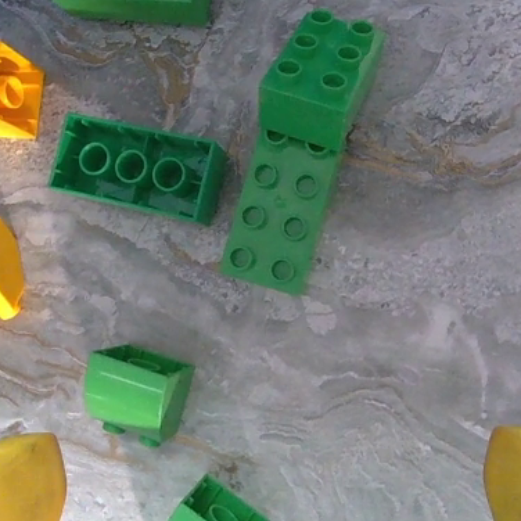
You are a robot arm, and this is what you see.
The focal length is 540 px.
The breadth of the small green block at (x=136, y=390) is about 1.6 inches.
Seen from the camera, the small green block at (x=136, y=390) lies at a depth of 7.6 inches.
